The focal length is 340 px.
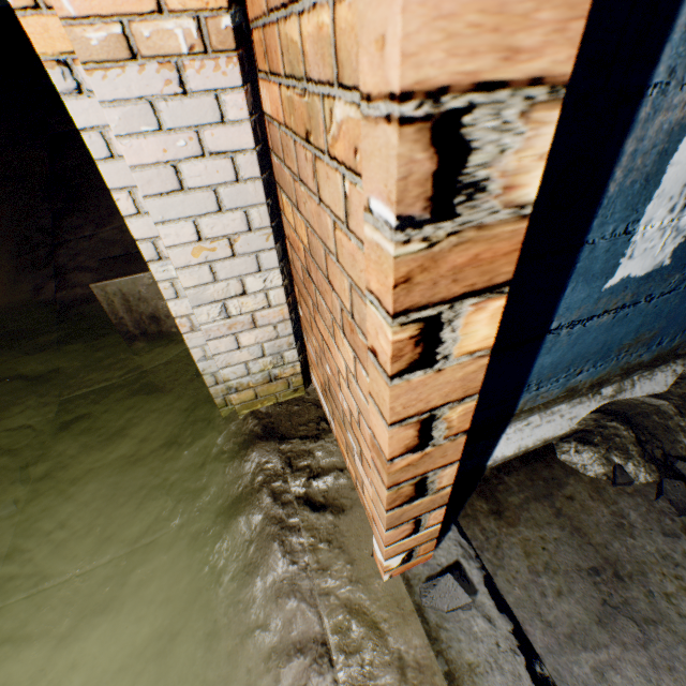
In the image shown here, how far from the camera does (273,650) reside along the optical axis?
3.48 ft

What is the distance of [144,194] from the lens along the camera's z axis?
1.01m

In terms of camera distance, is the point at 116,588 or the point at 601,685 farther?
the point at 116,588

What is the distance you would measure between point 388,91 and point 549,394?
1471mm

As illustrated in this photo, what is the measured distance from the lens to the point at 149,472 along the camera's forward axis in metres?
1.82

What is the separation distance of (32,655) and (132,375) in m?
1.51

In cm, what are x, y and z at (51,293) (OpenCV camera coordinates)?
(-238, -41, 280)

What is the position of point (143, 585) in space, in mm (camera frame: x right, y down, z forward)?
(-829, 1007, 1423)

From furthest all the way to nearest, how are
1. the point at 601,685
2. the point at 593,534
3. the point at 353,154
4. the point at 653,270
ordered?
the point at 593,534 > the point at 653,270 > the point at 601,685 > the point at 353,154

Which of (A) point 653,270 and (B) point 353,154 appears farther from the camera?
(A) point 653,270

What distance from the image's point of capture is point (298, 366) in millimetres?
1650

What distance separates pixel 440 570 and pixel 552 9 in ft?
4.45

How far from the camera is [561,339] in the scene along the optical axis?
1197 mm

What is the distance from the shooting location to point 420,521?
92cm

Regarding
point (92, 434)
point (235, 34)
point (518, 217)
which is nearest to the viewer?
point (518, 217)

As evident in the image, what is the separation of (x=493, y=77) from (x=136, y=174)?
101 cm

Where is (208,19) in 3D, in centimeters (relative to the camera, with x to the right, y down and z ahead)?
(-31, -75, 80)

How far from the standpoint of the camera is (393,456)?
0.65 m

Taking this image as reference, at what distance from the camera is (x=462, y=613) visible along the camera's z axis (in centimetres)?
106

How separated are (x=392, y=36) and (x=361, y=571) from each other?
4.44 ft

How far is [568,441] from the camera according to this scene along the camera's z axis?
4.83 feet

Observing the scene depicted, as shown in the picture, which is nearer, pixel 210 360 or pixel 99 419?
pixel 210 360

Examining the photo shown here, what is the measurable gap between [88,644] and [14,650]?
1.03 feet
